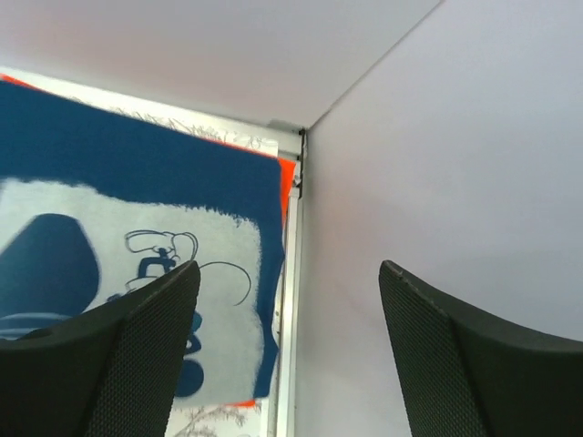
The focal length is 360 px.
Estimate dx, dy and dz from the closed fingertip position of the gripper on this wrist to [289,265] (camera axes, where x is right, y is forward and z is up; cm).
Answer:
(-0.1, 20.3, -2.3)

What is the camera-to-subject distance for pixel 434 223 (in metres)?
0.202

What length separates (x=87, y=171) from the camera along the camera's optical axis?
23.7 cm

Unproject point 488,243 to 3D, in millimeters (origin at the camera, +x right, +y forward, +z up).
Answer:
(93, 169, -10)

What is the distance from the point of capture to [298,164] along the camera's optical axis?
0.375 metres

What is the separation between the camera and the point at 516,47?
6.50 inches

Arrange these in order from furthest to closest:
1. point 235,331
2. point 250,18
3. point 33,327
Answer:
point 235,331 > point 250,18 > point 33,327

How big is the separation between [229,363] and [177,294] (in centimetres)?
16.1

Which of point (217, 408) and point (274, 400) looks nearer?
point (217, 408)

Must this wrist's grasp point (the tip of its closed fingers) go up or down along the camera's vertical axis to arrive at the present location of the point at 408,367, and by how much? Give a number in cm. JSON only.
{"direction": "down", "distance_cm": 2.7}

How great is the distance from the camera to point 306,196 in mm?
368

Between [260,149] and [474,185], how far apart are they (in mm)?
209

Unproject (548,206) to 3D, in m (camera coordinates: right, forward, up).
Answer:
(0.105, 0.145, 0.007)

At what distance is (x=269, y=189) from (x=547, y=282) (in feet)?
0.679

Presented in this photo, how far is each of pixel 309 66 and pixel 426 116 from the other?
0.348 feet

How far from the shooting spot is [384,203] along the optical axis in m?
0.246

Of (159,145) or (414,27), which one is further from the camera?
(159,145)

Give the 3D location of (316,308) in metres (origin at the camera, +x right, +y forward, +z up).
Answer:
(0.022, 0.319, -0.076)

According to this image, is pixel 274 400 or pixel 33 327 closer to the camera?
pixel 33 327

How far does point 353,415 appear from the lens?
0.251 m

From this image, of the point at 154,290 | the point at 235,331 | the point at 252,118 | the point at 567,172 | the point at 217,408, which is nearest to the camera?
the point at 154,290

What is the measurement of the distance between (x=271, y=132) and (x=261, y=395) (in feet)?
0.793

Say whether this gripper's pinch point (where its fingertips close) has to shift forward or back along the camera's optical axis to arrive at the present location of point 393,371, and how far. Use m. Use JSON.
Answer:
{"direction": "forward", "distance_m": 0.070}

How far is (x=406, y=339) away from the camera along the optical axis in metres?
0.115

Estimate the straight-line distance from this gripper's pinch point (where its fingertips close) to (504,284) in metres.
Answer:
0.098

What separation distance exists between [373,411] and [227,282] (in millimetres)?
133

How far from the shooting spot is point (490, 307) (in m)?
0.164
